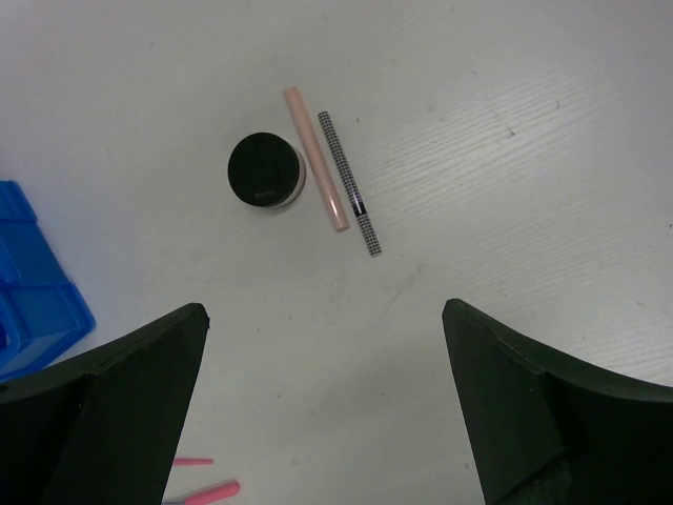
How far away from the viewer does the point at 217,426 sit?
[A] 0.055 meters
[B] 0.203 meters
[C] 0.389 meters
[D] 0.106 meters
[C]
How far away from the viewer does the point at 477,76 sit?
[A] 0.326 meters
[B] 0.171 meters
[A]
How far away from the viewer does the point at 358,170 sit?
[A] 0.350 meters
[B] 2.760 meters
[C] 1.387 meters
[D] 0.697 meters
[A]
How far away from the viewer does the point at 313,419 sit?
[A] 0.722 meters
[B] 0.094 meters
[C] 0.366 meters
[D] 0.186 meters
[C]
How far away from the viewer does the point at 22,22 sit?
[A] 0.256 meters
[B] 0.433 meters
[B]
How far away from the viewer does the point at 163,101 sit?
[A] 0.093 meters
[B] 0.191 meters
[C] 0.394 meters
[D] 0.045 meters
[C]
